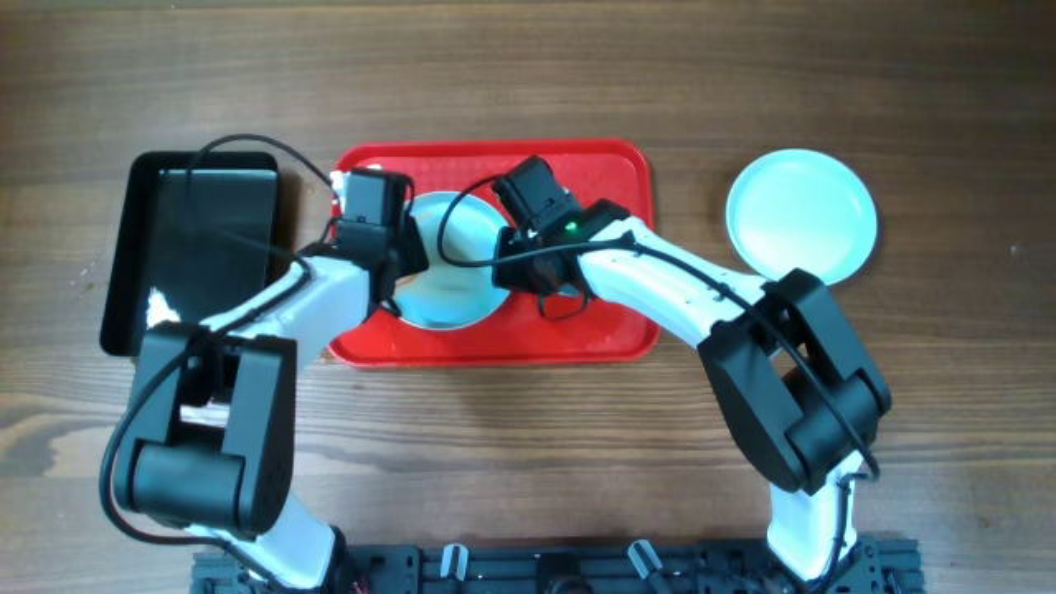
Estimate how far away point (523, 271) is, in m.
0.819
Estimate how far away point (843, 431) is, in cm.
49.3
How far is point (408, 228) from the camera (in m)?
0.846
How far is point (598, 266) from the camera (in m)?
0.625
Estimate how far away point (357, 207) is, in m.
0.718
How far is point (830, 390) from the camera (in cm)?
49.6
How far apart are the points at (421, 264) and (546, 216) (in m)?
0.202
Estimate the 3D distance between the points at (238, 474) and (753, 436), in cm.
33.0
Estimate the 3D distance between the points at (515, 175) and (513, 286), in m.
0.158
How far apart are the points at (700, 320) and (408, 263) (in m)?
0.428
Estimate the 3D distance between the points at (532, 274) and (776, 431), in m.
0.376
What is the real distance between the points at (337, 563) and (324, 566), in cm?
2.6
